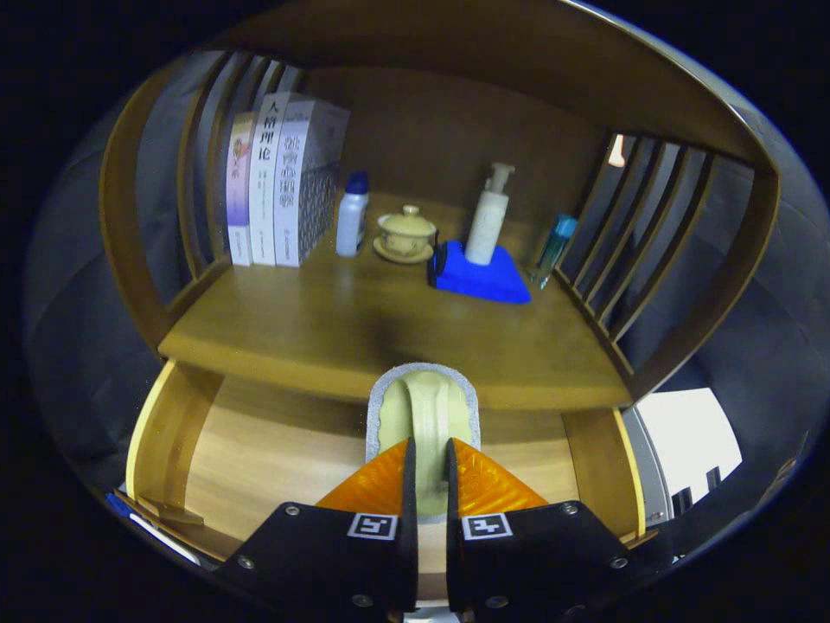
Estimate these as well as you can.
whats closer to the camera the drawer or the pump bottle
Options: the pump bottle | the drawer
the drawer
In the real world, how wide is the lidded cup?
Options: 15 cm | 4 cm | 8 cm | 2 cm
8 cm
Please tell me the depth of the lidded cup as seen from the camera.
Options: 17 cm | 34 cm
34 cm
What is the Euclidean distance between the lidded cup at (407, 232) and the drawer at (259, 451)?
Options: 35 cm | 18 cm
35 cm
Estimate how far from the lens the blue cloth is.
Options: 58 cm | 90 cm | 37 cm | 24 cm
37 cm
